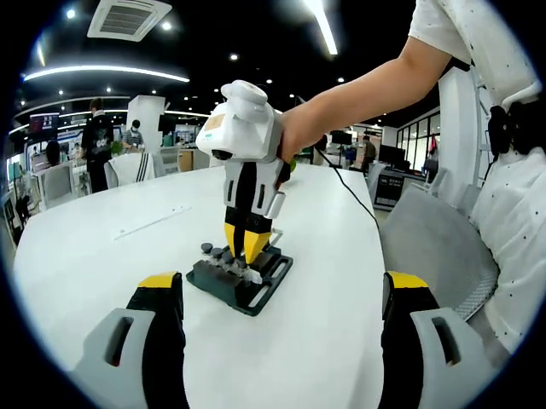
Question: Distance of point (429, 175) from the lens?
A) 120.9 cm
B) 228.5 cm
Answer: B) 228.5 cm

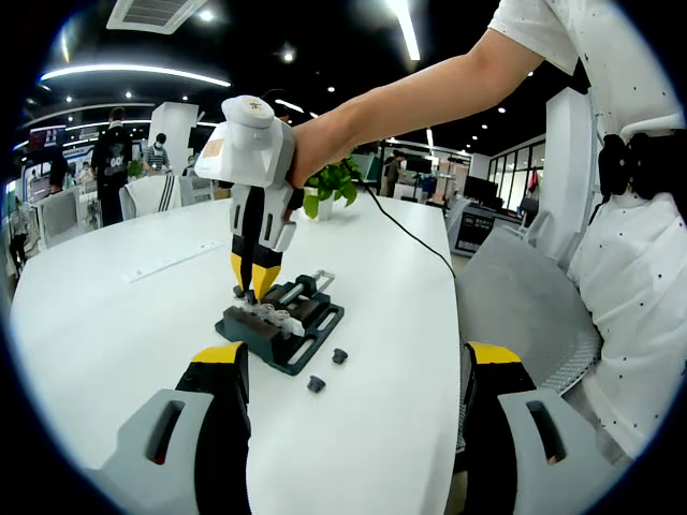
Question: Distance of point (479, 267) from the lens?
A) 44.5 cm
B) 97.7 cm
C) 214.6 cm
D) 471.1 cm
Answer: A) 44.5 cm

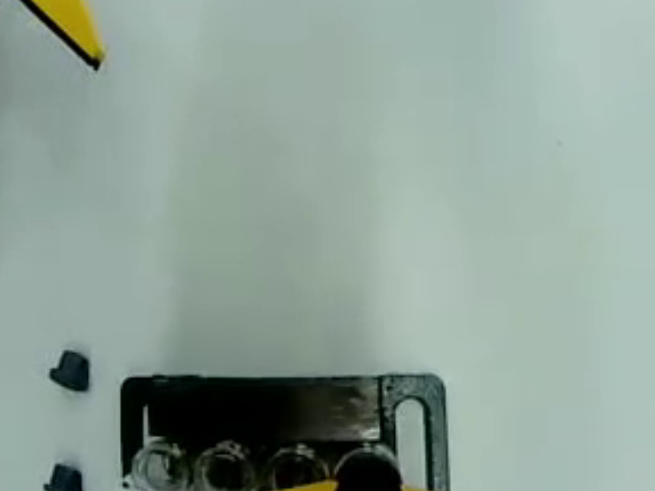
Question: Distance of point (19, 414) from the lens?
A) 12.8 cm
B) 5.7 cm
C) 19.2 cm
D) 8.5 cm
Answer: C) 19.2 cm

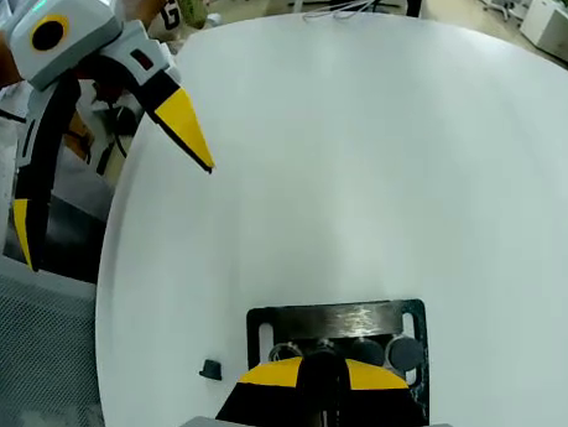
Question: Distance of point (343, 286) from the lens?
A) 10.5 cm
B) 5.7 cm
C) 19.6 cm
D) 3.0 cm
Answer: C) 19.6 cm

